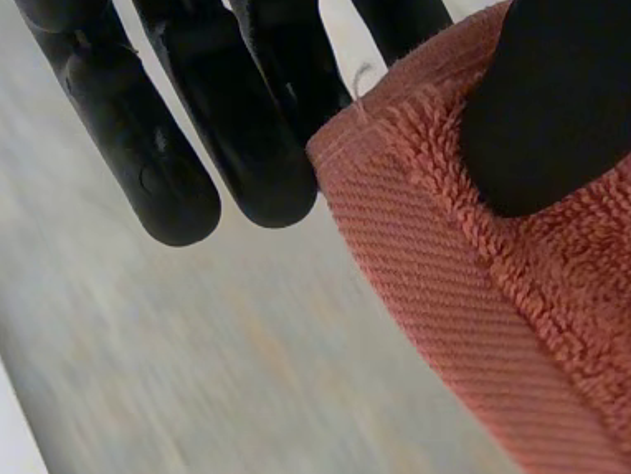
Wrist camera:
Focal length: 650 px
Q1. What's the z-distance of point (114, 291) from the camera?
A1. Somewhere near 24.3 in.

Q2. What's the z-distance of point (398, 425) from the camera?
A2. Somewhere near 20.1 in.

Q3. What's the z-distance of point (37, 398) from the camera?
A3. Somewhere near 23.7 in.

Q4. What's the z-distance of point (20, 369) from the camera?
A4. Somewhere near 24.2 in.

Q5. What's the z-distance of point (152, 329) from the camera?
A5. Somewhere near 23.5 in.

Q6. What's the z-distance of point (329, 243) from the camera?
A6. Somewhere near 22.6 in.

